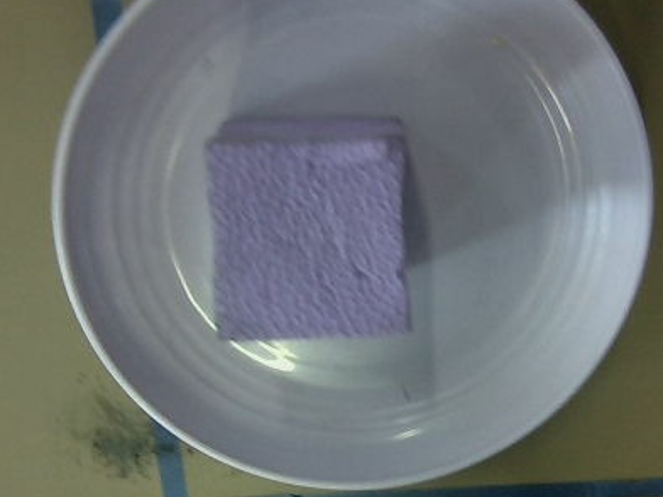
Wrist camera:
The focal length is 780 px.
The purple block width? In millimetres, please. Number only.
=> 52
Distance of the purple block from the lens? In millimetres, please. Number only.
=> 216
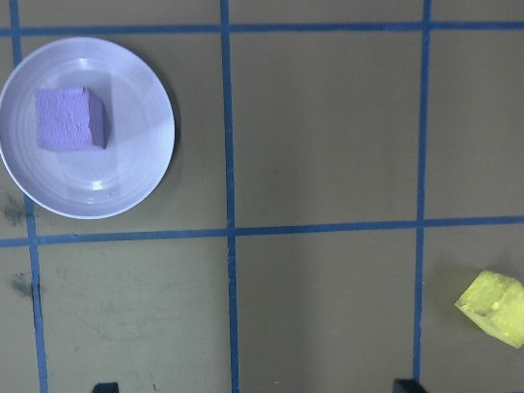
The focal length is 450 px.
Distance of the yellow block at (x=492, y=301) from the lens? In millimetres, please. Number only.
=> 527
